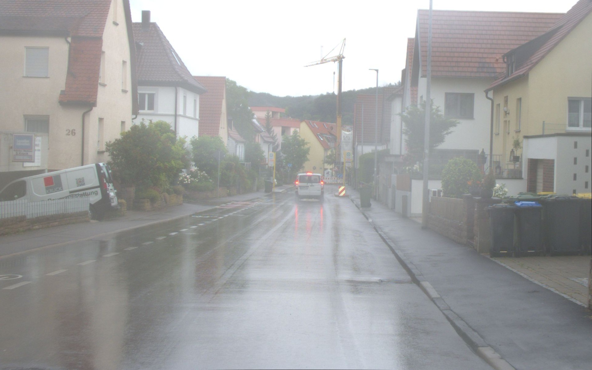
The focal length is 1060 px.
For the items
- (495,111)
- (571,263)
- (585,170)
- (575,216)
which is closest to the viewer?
(571,263)

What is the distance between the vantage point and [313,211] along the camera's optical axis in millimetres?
67446

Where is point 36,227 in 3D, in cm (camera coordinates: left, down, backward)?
(624, 112, -2556)

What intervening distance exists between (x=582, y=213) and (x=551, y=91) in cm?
2278

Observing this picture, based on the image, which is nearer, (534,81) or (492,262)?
(492,262)

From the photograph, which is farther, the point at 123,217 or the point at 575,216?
the point at 123,217

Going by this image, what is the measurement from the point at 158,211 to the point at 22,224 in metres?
15.0

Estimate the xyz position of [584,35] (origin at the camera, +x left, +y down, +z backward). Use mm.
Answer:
(-11125, -5553, -40417)

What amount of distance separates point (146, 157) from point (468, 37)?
2140 cm

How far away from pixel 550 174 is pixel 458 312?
87.9 ft

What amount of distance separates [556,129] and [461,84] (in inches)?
590

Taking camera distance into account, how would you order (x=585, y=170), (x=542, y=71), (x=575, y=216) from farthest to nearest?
(x=542, y=71), (x=585, y=170), (x=575, y=216)

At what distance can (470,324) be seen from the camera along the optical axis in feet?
35.1

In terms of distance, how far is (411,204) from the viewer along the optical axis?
42.8 m

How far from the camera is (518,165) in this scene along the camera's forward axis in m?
45.0

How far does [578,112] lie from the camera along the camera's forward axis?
40.7 m

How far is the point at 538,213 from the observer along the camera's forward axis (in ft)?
61.3

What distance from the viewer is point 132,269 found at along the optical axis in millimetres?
43174

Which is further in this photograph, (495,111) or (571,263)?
(495,111)

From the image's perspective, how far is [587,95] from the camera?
40.5m

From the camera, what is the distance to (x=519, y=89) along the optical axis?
45.4 m

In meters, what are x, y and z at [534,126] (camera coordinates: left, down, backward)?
(-9.42, -2.13, -41.38)

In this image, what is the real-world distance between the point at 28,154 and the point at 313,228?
35.5 m
